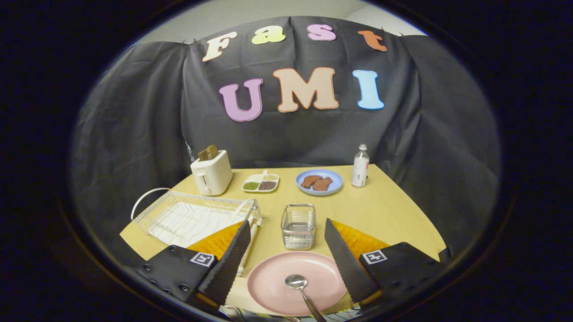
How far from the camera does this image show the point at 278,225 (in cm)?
42.9

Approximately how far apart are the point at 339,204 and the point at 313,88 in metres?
0.71

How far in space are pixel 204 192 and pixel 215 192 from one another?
57mm

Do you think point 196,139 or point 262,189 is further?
point 196,139

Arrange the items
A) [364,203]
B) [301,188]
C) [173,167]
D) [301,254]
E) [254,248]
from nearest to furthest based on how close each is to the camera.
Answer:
[301,254] < [254,248] < [364,203] < [301,188] < [173,167]

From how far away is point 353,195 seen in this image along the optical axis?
20.76 inches

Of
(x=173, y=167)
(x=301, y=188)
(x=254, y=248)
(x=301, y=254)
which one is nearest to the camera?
(x=301, y=254)

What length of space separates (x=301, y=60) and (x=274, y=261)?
1059 mm

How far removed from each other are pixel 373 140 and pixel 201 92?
3.973ft

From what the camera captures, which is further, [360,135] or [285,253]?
[360,135]

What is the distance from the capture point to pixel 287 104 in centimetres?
77.7

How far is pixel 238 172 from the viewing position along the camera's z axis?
78.9cm

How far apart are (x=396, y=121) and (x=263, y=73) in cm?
87.7

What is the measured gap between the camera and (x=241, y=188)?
0.65 meters

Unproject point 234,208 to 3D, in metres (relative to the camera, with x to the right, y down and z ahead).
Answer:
(-0.202, 0.175, 0.493)

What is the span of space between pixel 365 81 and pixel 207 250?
0.99 meters

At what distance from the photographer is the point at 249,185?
644 mm

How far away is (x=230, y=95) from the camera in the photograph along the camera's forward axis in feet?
2.57

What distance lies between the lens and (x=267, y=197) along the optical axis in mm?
576

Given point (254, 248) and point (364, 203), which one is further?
point (364, 203)

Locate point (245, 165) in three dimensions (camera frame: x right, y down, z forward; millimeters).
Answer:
(-303, -8, 974)

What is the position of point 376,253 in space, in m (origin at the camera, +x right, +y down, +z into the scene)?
(0.054, 0.061, 0.063)

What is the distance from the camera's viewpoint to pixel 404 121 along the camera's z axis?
0.67m
